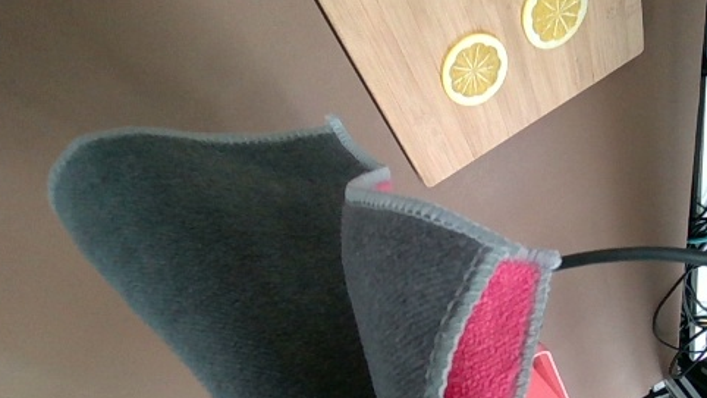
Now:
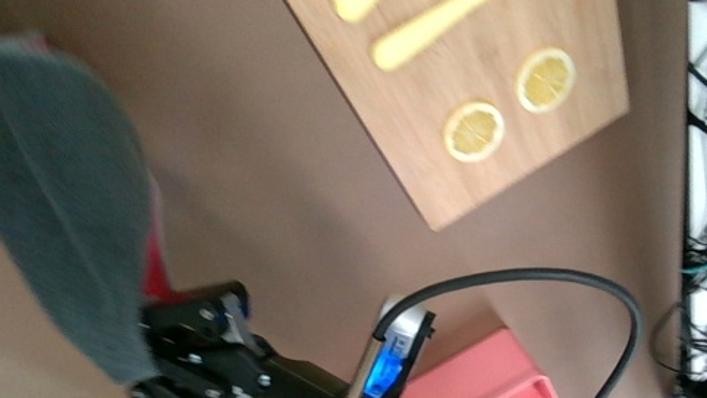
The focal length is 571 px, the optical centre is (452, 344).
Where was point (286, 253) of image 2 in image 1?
hidden
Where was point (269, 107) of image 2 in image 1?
[239, 30]
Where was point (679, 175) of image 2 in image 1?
[692, 131]
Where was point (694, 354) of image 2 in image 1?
[696, 332]
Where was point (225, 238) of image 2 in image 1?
hidden
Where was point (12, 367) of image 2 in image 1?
out of view
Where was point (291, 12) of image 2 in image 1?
out of view
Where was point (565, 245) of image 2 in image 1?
[569, 209]
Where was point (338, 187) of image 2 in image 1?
hidden
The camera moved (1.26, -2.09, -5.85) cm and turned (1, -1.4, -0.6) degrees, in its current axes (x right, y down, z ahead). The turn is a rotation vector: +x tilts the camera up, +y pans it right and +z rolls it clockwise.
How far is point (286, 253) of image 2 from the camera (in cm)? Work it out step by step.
Match in image 1: hidden, so can't triangulate
Estimated depth ~ 56.6 cm
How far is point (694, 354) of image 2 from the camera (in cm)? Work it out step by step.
Match in image 1: (696, 332)
Lens distortion: small
Corrected for the turn = (696, 332) rotated by (-1, 1.4, 0.6) degrees = (713, 345)
Disparity in x = 713 - 694 = 19 px
Pixels from centre = 713 - 452 = 261 px
Depth = (focal length * move right - pixels from centre * move ahead) / disparity = (571 * 1.26 - 261 * (-5.85)) / 19 = (719.46 - (-1526.85)) / 19 = 2246.31 / 19 = 118.2 cm
